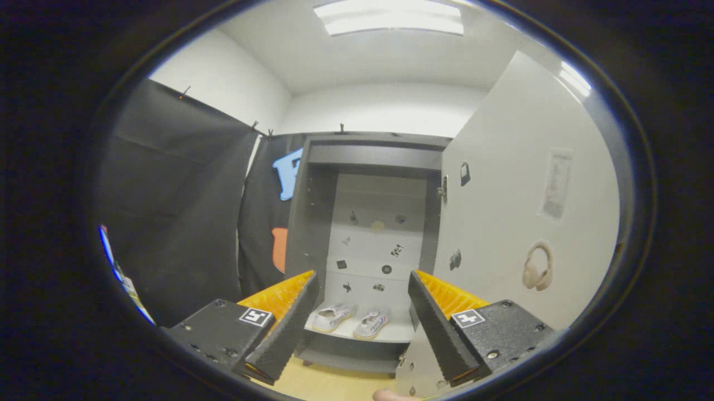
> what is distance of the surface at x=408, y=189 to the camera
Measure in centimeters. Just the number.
64.5
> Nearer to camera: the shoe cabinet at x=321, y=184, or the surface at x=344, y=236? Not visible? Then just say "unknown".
shoe cabinet at x=321, y=184
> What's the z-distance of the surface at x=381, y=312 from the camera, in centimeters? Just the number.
53.3
